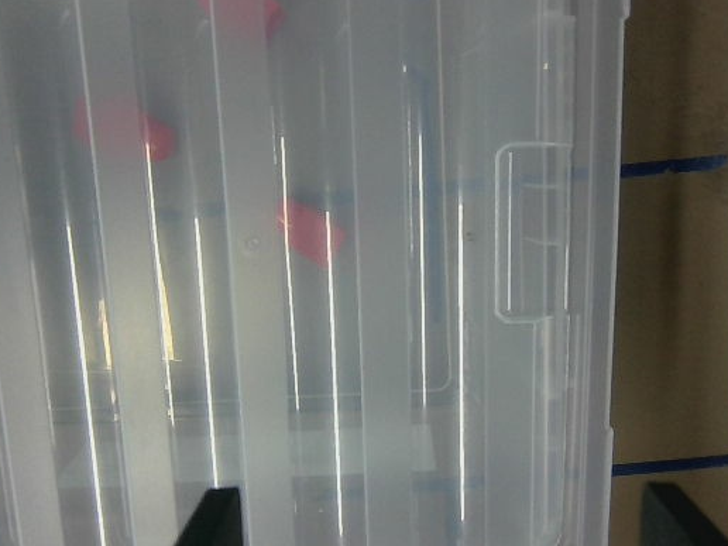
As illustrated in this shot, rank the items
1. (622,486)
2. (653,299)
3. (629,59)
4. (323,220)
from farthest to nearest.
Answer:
1. (622,486)
2. (653,299)
3. (629,59)
4. (323,220)

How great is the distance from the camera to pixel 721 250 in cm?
48.2

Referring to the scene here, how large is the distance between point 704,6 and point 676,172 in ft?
0.39

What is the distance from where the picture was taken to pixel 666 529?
0.426 feet

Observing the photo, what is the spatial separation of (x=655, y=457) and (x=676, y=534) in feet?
1.44

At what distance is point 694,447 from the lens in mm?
514

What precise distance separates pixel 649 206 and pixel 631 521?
0.849 feet

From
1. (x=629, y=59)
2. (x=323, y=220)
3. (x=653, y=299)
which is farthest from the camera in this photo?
(x=653, y=299)

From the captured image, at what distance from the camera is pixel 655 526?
136mm

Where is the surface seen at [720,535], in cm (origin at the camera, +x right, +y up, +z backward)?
(6.6, -4.9, -11.9)

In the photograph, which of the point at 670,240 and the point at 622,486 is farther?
the point at 622,486

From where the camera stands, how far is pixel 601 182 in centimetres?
29.9

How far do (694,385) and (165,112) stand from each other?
1.422 ft

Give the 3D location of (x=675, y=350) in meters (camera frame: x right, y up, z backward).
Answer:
(0.242, -0.061, -0.499)

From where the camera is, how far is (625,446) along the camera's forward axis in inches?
20.37

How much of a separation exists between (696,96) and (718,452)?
281mm

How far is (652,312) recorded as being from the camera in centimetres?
49.4

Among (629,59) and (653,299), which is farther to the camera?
(653,299)

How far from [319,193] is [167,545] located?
208mm

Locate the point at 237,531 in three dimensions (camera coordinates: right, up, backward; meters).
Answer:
(-0.028, -0.057, -0.146)

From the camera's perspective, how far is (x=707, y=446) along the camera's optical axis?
51.4 centimetres

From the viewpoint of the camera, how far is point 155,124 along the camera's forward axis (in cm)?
36.3

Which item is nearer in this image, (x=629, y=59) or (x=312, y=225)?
(x=312, y=225)
